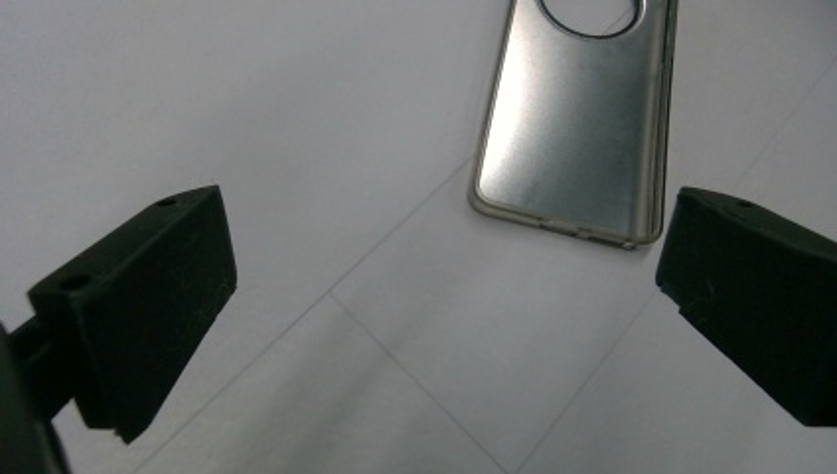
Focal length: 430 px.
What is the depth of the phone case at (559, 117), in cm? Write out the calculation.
Physical size ~ 8.3 cm
Endpoints: (488, 113), (667, 125)
Size in pixels = sqrt((667 - 488)**2 + (125 - 113)**2) = 179 px
Distance = focal length * physical size / size in pixels = 430 * 8.3 / 179 = 19.9 cm
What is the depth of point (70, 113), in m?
0.18
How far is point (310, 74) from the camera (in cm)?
19.3
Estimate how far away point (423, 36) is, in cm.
20.4
